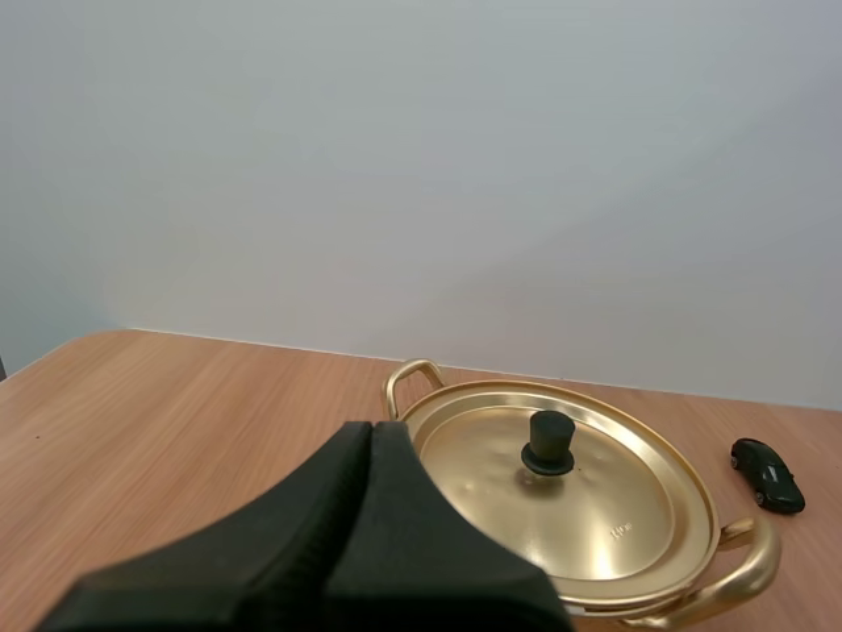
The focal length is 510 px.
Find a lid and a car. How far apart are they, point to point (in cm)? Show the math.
Lid: pixel (559, 487), depth ≈ 25.7 cm
Car: pixel (767, 472), depth ≈ 37.5 cm
Offset across the image ≈ 18.7 cm
Depth offset = 37.5 - 25.7 = 11.8 cm
Straight-line distance = √(offset across the image² + depth offset²) = √(18.7² + 11.8²) = 22.1 cm
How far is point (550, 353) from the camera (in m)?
0.504
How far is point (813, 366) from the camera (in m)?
0.493
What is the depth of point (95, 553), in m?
0.275
